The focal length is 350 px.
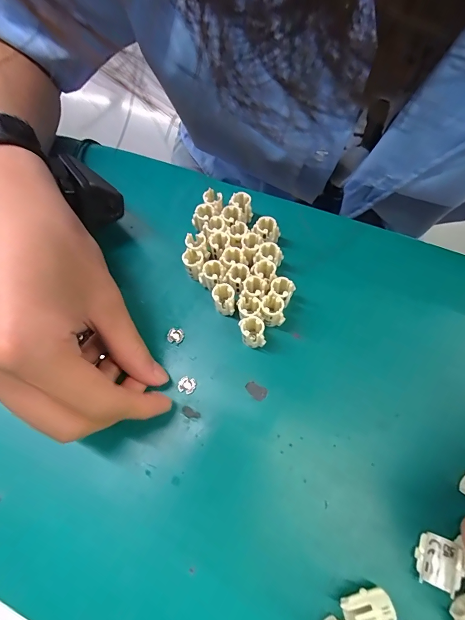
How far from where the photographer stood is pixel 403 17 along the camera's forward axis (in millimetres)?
227

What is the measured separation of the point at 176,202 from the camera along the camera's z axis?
0.294 metres

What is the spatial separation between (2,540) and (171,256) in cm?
20.1

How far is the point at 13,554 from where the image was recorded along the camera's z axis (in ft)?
0.616

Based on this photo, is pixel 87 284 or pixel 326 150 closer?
pixel 87 284

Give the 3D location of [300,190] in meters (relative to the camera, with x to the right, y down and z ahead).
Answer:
(0.071, -0.125, 0.360)

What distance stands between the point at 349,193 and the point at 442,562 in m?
0.278

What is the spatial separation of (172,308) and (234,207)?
8.7cm

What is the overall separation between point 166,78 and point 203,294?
0.662 ft

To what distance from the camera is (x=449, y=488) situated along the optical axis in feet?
0.654

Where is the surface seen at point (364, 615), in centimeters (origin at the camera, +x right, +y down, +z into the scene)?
(6.1, 14.2, 16.1)

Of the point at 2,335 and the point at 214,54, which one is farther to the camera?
the point at 214,54

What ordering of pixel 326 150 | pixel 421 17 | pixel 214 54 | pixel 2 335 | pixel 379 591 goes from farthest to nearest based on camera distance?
pixel 326 150, pixel 214 54, pixel 421 17, pixel 379 591, pixel 2 335

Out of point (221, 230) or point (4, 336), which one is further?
point (221, 230)

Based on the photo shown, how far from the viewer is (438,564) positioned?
0.167 meters

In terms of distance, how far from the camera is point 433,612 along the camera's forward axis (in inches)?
6.60

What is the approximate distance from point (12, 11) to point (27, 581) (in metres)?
0.372

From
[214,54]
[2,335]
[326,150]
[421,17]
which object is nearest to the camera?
[2,335]

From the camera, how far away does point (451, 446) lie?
0.716ft

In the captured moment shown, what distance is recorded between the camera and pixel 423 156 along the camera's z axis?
0.259 m

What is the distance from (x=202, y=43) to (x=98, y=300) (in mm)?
207

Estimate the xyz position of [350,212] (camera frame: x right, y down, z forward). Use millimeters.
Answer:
(117, -97, 344)

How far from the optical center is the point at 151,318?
243mm
